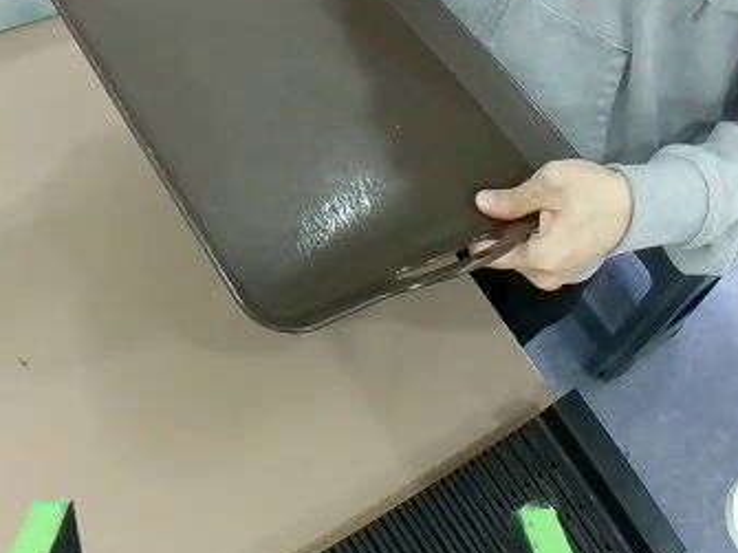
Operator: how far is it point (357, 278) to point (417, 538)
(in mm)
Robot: 242
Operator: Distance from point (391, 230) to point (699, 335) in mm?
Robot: 1629
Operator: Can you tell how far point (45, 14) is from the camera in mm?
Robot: 822
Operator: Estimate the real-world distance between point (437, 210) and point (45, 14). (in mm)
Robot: 552
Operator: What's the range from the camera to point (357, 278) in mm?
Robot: 508
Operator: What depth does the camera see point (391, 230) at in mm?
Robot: 536
